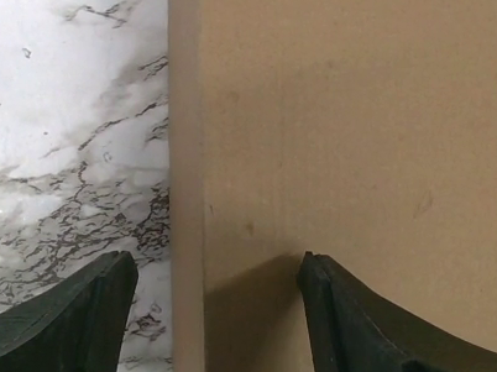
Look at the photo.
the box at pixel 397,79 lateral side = right
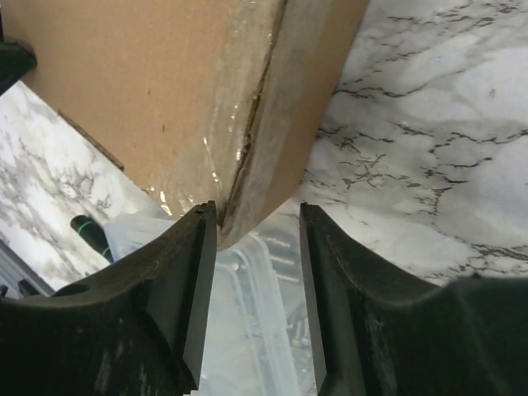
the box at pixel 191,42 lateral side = left
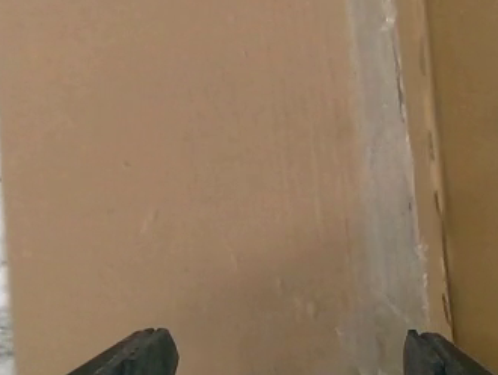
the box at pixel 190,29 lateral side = left
